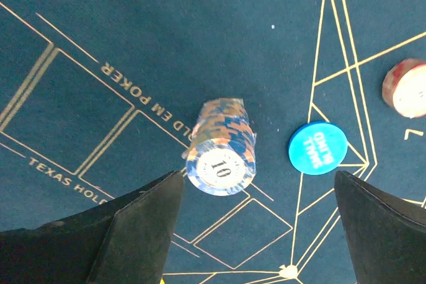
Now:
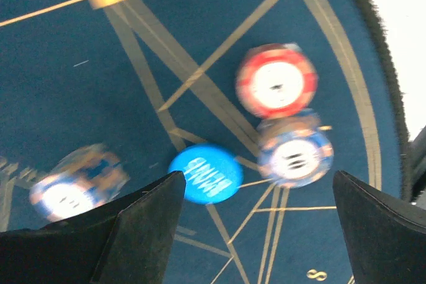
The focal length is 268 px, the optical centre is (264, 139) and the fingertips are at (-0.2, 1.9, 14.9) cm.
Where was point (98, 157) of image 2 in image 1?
[239, 110]
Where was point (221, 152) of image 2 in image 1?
[340, 133]
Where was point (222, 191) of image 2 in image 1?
[324, 166]
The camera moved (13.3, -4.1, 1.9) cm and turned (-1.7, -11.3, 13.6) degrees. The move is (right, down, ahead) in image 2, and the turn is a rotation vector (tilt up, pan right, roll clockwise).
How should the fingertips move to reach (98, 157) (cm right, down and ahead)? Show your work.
Match in image 1: (239, 110)
Lens distortion: small
With the camera's turn undone = (239, 110) rotated by (1.7, 11.3, -13.6) degrees = (284, 102)
Shift in x = 284 - 98 = 186 px
Pixels from centre = 284 - 264 = 20 px
Depth = (focal length · move right - pixels from centre · move ahead) / shift = (268 · 13.3 - 20 · 1.9) / 186 = (3564.4 - 38) / 186 = 3526.4 / 186 = 19.0 cm
Right of the camera = (x - centre x) · depth / focal length = (98 - 264) · 19.0 / 268 = -11.8 cm
Down from the camera = (y - centre y) · depth / focal length = (157 - 139) · 19.0 / 268 = 1.3 cm
From the fingertips = (right, down, depth) - fingertips = (-11.8, 1.3, 19.0) - (-0.2, 1.9, 14.9) = (-11.6, -0.6, 4.1) cm
Between the fingers? no
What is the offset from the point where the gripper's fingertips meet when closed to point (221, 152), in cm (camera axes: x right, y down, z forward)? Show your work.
Match in image 1: (340, 133)
Lens distortion: small
With the camera's turn undone = (340, 133) rotated by (1.7, 11.3, -13.6) degrees = (396, 99)
Shift in x = 396 - 221 = 175 px
Pixels from centre = 396 - 264 = 132 px
Depth = (focal length · move right - pixels from centre · move ahead) / shift = (268 · 13.3 - 132 · 1.9) / 175 = (3564.4 - 250.8) / 175 = 3313.6 / 175 = 18.9 cm
Right of the camera = (x - centre x) · depth / focal length = (221 - 264) · 18.9 / 268 = -3.0 cm
Down from the camera = (y - centre y) · depth / focal length = (152 - 139) · 18.9 / 268 = 0.9 cm
From the fingertips = (right, down, depth) - fingertips = (-3.0, 0.9, 18.9) - (-0.2, 1.9, 14.9) = (-2.8, -1.0, 4.0) cm
Between the fingers? no
